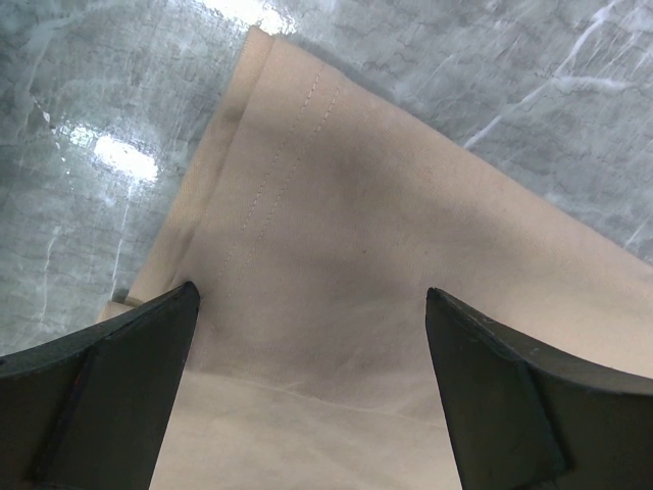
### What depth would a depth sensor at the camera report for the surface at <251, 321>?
About 15.9 cm.

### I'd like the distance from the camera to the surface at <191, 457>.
About 18.9 cm.

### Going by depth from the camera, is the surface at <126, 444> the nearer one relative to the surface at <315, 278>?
Yes.

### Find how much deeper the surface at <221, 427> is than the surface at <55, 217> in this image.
About 4.6 cm.

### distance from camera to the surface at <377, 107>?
About 13.6 cm.

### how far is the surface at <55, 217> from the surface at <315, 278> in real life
About 9.5 cm.

